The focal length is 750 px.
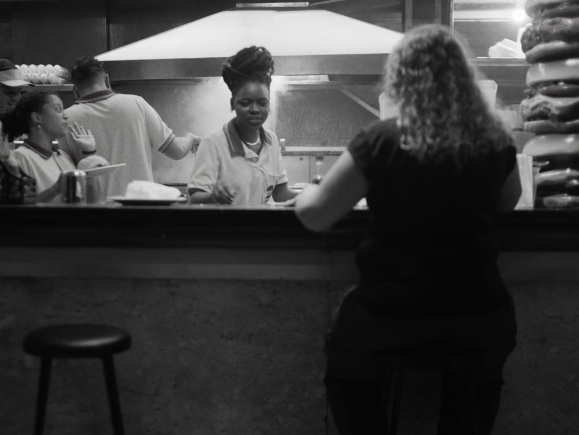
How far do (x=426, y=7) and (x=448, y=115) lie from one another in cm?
367

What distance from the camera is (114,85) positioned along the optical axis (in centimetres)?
552

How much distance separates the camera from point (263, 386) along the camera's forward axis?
248 centimetres

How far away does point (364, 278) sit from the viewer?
2.08 m

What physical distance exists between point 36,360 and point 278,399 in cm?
83

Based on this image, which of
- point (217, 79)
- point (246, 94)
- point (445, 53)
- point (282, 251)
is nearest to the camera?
point (445, 53)

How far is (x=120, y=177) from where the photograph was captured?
426cm

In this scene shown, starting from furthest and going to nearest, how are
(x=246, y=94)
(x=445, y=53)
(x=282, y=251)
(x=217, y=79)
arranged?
(x=217, y=79) → (x=246, y=94) → (x=282, y=251) → (x=445, y=53)

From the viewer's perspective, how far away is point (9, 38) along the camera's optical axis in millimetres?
5422

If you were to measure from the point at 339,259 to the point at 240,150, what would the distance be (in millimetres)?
1241

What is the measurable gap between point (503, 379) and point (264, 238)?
0.87 m

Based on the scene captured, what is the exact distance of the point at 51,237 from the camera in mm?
2438

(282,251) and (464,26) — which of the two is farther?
(464,26)

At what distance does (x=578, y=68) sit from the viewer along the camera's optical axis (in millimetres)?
2478

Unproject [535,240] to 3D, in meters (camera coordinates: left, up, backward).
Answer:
(-0.78, -0.07, -2.42)

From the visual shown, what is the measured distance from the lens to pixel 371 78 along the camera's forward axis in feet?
17.4

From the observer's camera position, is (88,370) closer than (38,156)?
Yes

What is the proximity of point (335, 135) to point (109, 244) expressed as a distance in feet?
10.3

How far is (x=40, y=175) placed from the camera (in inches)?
137

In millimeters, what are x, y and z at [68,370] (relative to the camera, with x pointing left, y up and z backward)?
(752, -520, -2498)

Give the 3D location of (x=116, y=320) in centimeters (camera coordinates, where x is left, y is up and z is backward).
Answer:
(58, -35, -248)

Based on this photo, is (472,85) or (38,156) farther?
(38,156)

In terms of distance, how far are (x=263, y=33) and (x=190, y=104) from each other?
101 centimetres
